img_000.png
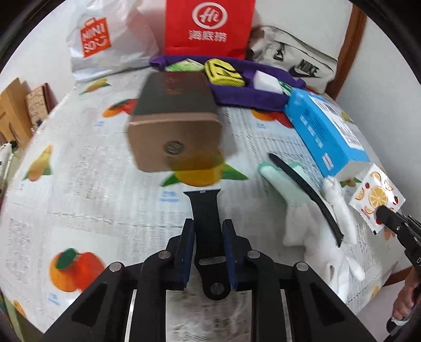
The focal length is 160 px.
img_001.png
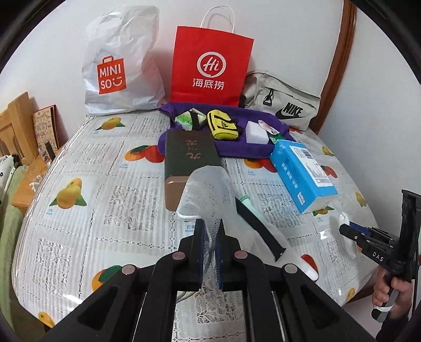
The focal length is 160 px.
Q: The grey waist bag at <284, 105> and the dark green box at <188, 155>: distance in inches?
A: 18.1 inches
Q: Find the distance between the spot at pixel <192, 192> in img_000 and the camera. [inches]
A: 5.9 inches
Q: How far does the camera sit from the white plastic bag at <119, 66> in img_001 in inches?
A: 10.8 inches
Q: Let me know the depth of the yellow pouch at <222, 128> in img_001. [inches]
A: 14.3 inches
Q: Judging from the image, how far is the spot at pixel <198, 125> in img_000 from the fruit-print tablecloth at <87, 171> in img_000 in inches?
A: 5.4 inches
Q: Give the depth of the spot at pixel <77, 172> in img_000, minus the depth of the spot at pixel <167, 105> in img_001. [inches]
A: -9.6 inches
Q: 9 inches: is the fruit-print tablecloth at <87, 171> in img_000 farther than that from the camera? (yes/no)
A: No
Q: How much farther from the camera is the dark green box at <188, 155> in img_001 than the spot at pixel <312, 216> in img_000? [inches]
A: 3.9 inches
